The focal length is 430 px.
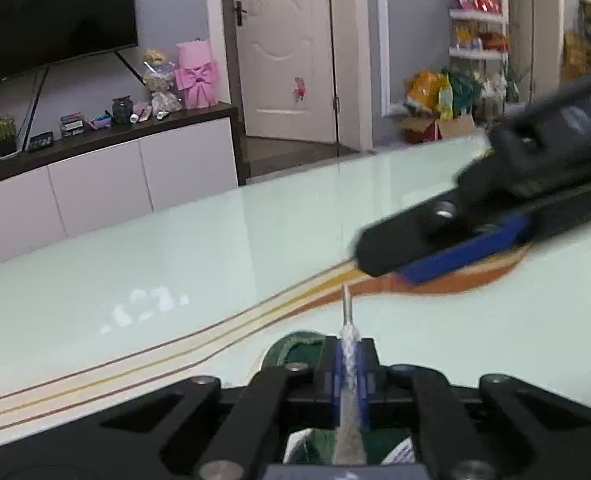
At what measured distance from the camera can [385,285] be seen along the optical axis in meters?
0.420

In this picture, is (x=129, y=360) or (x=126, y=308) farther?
(x=126, y=308)

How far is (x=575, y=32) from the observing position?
9.379ft

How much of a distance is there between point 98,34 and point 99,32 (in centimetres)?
1.2

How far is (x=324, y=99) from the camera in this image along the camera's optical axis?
2649mm

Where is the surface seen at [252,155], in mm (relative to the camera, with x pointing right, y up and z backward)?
(-286, 547, -2738)

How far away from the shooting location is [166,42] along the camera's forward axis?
1.803 m

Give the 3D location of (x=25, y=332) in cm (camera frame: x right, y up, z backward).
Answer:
(-30.2, -9.8, -39.5)

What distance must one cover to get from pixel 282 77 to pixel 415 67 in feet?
2.908

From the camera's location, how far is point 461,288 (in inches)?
15.63

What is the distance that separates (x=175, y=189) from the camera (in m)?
1.744

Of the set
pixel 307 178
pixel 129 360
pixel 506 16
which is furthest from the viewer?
pixel 506 16

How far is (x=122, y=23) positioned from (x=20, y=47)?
485mm

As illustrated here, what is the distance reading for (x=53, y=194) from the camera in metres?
1.544

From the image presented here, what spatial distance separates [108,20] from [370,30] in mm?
1455

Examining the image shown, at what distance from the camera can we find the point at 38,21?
4.671 feet

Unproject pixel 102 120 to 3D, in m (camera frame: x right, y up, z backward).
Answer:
(-0.884, 0.540, -1.746)

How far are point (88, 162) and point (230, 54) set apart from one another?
158.6cm

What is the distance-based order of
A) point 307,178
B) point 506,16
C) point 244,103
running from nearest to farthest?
point 307,178, point 506,16, point 244,103

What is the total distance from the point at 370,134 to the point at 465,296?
2.276 metres

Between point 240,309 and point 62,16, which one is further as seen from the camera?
point 62,16

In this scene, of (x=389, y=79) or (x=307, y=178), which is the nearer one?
(x=307, y=178)

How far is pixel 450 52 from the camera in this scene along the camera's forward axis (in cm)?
246.8
